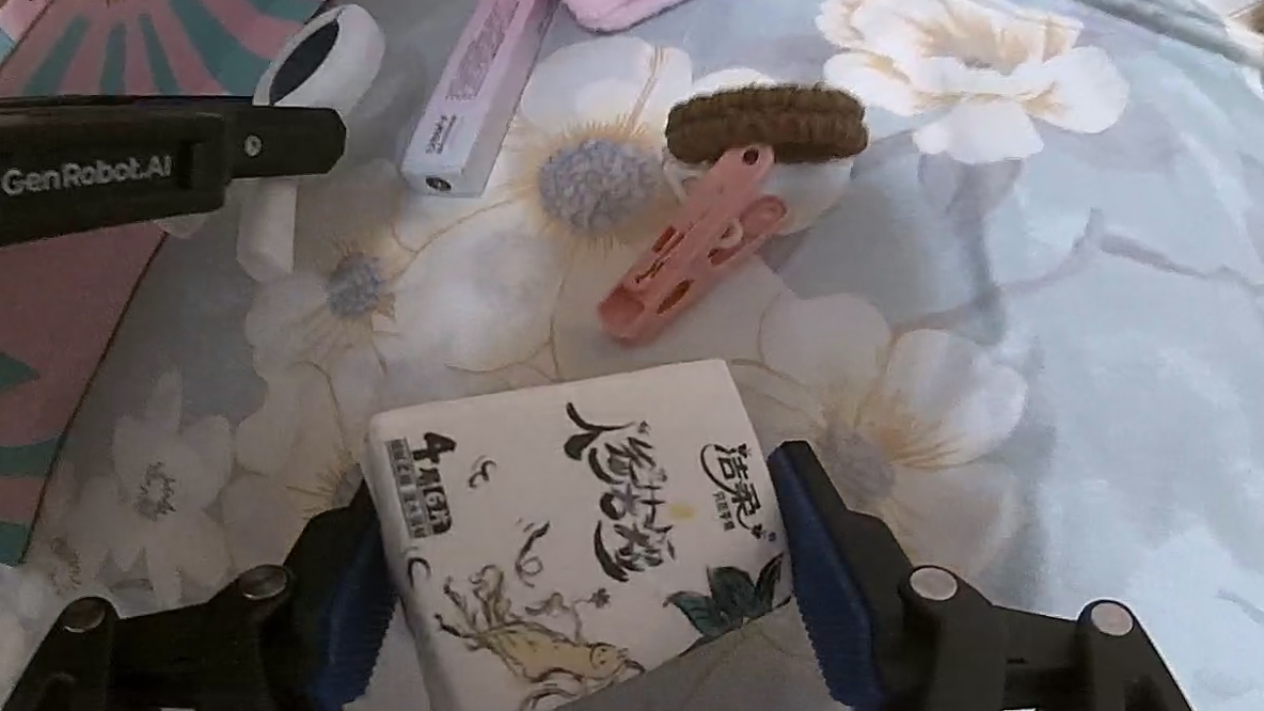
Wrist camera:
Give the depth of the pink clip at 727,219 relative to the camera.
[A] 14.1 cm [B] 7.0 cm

[A]

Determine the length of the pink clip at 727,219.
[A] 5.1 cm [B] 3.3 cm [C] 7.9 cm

[A]

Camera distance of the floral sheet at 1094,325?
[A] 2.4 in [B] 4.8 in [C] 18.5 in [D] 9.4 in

[B]

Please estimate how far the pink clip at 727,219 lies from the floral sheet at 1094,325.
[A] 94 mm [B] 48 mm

[A]

